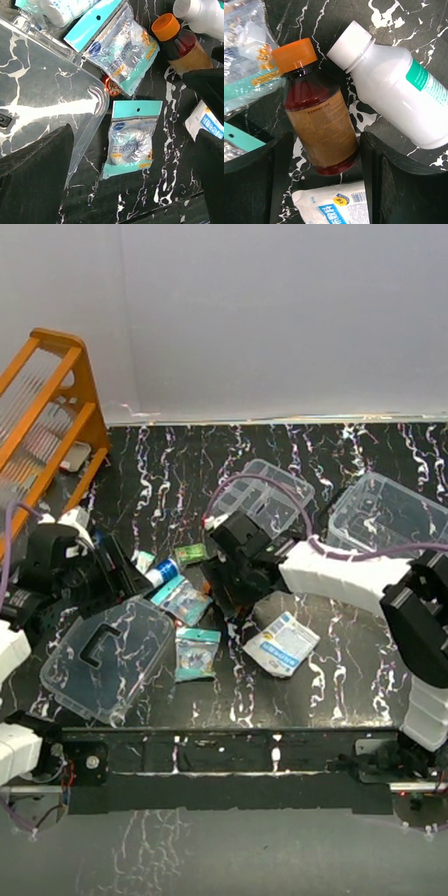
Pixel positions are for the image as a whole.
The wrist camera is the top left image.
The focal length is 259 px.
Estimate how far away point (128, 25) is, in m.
0.274
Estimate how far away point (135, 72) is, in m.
0.286
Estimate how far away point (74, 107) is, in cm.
27.2
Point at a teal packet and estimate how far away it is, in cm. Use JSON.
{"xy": [130, 143], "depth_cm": 30.7}
